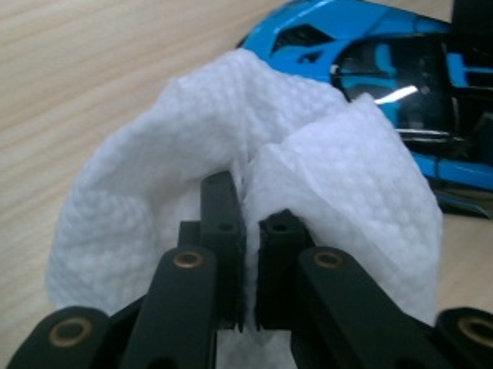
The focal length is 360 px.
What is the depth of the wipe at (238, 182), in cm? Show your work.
Real span ≈ 7.6 cm
Opposite edges: (77, 179), (428, 187)
Span in the image = √((428 - 77)² + (187 - 179)²) = 351 px
Distance from the camera = focal length × real span / span in the image = 360 × 7.6 / 351 = 7.8 cm
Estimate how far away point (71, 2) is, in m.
0.128
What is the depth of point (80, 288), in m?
0.080
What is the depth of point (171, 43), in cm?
12.8
